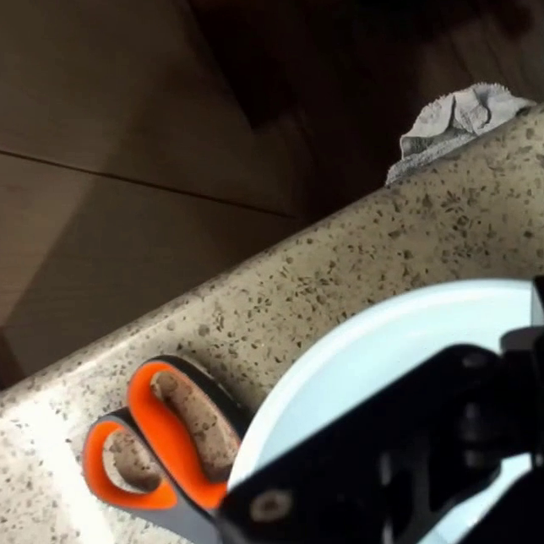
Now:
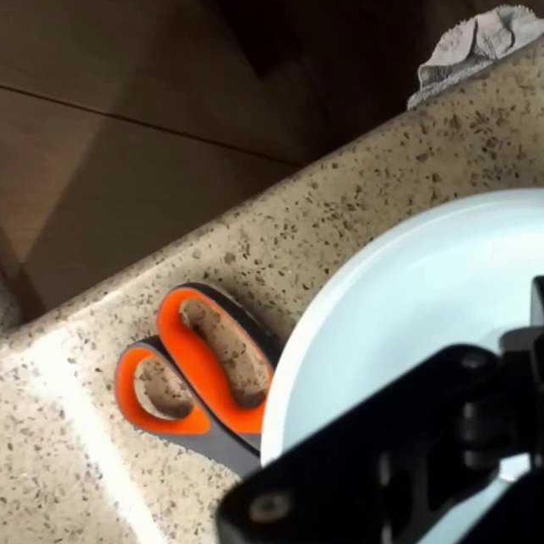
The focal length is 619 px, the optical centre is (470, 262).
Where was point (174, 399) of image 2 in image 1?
[143, 472]
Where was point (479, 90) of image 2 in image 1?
[450, 171]
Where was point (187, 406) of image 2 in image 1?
[155, 479]
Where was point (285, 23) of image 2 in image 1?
[282, 78]
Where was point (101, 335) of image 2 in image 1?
[73, 406]
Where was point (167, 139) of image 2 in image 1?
[158, 196]
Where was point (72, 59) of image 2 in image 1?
[66, 120]
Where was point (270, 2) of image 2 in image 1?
[268, 57]
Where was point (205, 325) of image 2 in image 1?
[177, 397]
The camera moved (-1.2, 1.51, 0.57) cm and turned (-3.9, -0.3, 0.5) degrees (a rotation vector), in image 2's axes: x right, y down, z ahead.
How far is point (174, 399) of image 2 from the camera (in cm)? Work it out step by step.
Same point in image 1: (143, 472)
Lens distortion: small
Without the rotation = (143, 472) rotated by (3.9, 0.3, -0.5) degrees = (155, 428)
Parallax in y = 428 - 399 = 29 px
Pixels from centre = 428 - 262 = 166 px
Depth = (focal length · move down - pixels from centre · move ahead) / parallax = (619 · 1.51 - 166 · 0.57) / 29 = (934.69 - 94.62) / 29 = 840.07 / 29 = 29.0 cm
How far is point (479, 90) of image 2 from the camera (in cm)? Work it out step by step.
Same point in image 1: (450, 171)
Lens distortion: small
Without the rotation = (450, 171) rotated by (3.9, 0.3, -0.5) degrees = (452, 128)
Parallax in y = 128 - 90 = 38 px
Pixels from centre = 128 - 262 = -134 px
Depth = (focal length · move down - pixels from centre · move ahead) / parallax = (619 · 1.51 - (-134) · 0.57) / 38 = (934.69 - (-76.38)) / 38 = 1011.07 / 38 = 26.6 cm
